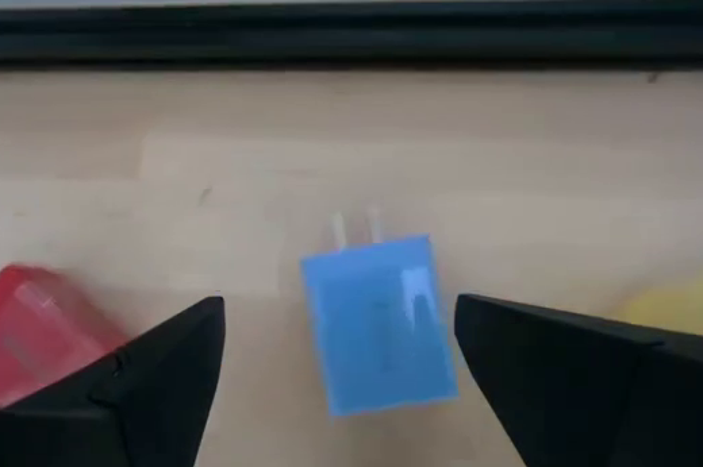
If the blue plug-in block at pixel 371,285 were in the middle of the frame, which direction, right or left, would the camera turn to put the red plug block at pixel 31,332 there instead?
Answer:
left
Claim one: the blue plug-in block at pixel 371,285 sits left of the red plug block at pixel 31,332. Claim two: the blue plug-in block at pixel 371,285 sits right of the red plug block at pixel 31,332. Which claim is true, the second claim or the first claim?
Answer:
the second claim
